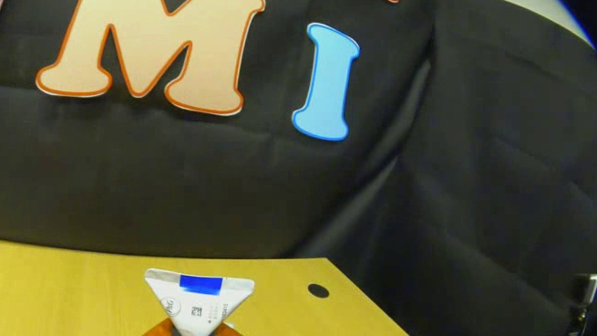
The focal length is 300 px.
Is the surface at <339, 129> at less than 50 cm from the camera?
Nope.
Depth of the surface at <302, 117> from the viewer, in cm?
Roughly 56.4 cm.
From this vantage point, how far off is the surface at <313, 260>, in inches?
Roughly 30.2 in.
